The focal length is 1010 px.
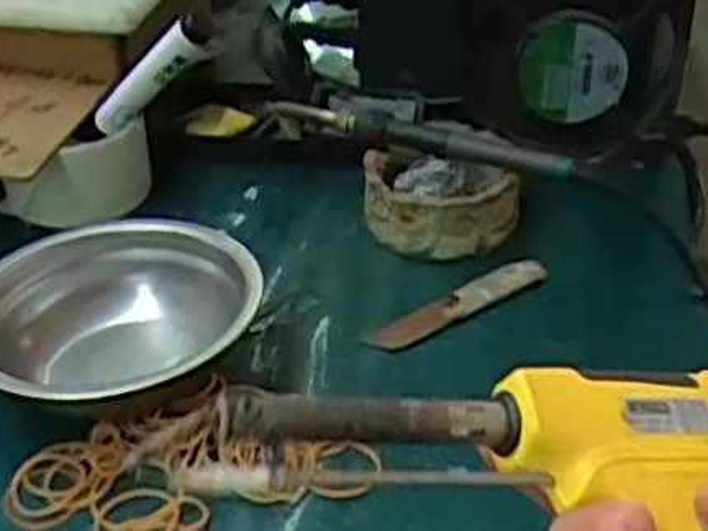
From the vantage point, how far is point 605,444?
0.292 metres

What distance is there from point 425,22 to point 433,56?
30 millimetres

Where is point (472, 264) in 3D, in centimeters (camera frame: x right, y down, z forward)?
(6.3, 0.0, 53.6)

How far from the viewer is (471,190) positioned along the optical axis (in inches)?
22.31

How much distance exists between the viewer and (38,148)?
0.530 m

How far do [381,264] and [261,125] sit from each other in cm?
14.5

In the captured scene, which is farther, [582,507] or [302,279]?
[302,279]

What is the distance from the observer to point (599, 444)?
0.954 feet

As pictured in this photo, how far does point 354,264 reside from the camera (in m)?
0.551

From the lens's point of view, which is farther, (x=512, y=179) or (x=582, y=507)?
(x=512, y=179)

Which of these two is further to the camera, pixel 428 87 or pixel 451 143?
pixel 428 87

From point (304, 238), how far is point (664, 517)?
307 millimetres

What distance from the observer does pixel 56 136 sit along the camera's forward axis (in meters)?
0.544

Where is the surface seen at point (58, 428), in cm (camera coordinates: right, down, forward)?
(-12.6, 6.9, 43.0)

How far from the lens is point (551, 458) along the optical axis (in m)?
0.288

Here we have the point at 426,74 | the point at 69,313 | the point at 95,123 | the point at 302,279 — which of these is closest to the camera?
the point at 69,313

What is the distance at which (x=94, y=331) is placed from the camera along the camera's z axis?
47.5cm

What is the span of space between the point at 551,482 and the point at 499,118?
396 millimetres

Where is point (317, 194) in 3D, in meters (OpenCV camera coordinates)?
(-0.022, -0.042, 0.596)

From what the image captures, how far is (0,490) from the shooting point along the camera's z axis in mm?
404

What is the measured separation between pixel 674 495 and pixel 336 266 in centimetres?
28.4

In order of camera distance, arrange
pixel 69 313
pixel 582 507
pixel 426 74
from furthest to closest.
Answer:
pixel 426 74 → pixel 69 313 → pixel 582 507
